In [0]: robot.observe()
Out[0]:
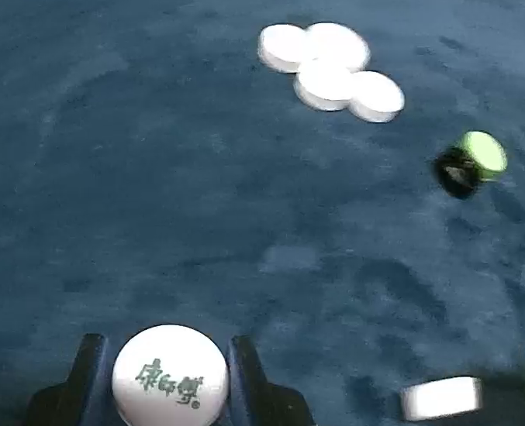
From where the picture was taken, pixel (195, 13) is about 26 cm away.
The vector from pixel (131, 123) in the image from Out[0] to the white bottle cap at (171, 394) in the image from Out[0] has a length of 13 cm.
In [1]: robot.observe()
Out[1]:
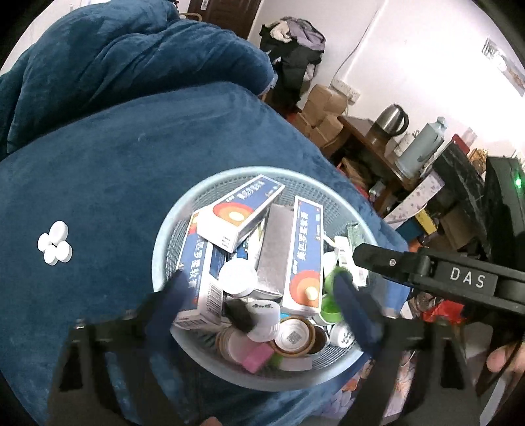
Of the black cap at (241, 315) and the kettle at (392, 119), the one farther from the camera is the kettle.
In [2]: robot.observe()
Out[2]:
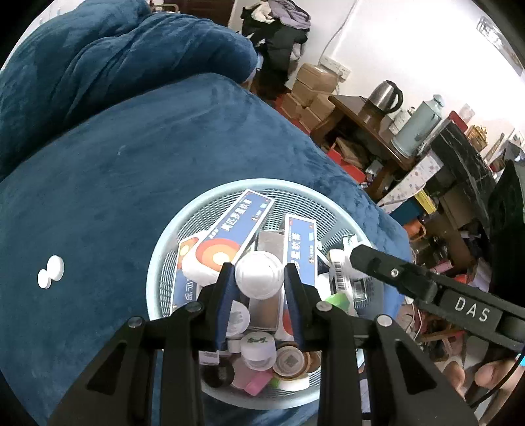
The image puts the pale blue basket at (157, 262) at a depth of 18 cm.
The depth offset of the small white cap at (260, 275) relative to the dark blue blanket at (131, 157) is -21 cm.
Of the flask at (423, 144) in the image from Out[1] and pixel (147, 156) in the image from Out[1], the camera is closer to pixel (147, 156) in the image from Out[1].
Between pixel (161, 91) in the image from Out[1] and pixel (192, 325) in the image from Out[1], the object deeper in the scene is pixel (161, 91) in the image from Out[1].
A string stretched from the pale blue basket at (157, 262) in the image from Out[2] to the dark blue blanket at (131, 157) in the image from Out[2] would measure 27 cm.
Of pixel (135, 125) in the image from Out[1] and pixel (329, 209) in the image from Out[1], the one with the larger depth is pixel (135, 125) in the image from Out[1].
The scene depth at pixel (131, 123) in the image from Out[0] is 20 cm.
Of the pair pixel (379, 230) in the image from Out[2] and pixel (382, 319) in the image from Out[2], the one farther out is pixel (379, 230) in the image from Out[2].
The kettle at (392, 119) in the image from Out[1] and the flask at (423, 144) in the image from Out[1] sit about 42 cm from each other.
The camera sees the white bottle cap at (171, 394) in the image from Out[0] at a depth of 11 cm.
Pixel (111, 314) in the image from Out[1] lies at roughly 18 cm from the camera.
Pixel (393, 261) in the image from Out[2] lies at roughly 14 cm from the camera.
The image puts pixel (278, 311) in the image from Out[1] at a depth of 16 cm.
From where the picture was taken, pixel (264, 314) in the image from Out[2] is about 16 cm away.
